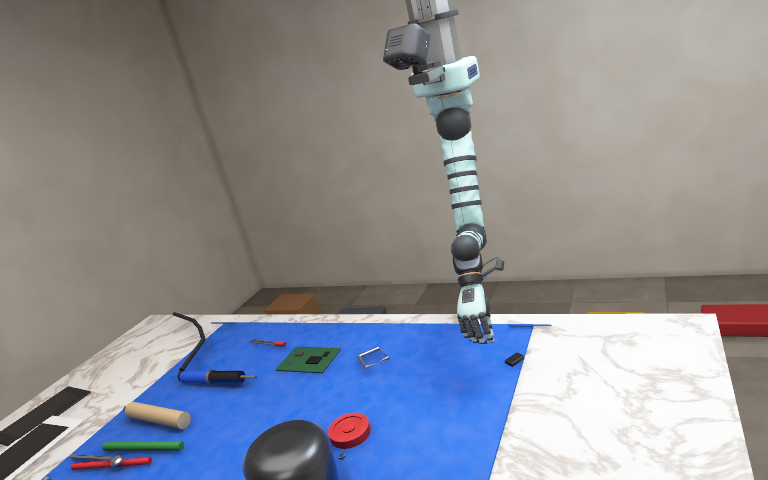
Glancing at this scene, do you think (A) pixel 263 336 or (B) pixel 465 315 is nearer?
(B) pixel 465 315

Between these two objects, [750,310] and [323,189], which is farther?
[323,189]

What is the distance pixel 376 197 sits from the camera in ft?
12.39

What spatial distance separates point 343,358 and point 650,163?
7.217 feet

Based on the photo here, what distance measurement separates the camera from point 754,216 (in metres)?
2.92

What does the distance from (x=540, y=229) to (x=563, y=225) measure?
0.462 feet

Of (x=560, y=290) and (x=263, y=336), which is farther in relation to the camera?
(x=560, y=290)

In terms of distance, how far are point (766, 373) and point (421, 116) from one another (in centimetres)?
221.6

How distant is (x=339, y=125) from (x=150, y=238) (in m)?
1.45

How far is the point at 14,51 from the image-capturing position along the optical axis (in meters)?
2.89

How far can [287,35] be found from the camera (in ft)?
11.60

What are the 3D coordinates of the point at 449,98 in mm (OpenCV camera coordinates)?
(204, -440, 1699)

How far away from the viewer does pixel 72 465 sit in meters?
1.51

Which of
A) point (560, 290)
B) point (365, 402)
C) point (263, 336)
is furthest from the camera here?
point (560, 290)

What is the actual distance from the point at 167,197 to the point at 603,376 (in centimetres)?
318.2

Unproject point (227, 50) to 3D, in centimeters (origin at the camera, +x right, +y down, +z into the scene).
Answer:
(-107.5, -130.2, 375.3)

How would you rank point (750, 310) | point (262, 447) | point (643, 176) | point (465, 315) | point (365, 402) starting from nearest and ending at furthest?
1. point (262, 447)
2. point (465, 315)
3. point (365, 402)
4. point (750, 310)
5. point (643, 176)

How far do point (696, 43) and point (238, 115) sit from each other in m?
2.88

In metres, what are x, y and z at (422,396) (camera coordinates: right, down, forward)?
(0.102, 0.417, 1.454)

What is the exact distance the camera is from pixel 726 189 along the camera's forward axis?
292.0cm

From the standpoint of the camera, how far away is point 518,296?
342.7cm

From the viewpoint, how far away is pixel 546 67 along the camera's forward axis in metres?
3.02

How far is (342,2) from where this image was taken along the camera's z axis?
3.31 metres
